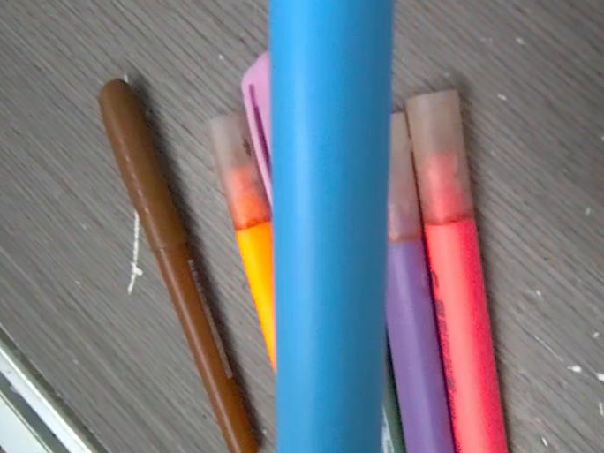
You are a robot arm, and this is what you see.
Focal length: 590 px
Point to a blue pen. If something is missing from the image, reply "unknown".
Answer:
331,227
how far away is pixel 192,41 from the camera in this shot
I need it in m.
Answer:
0.208 meters.
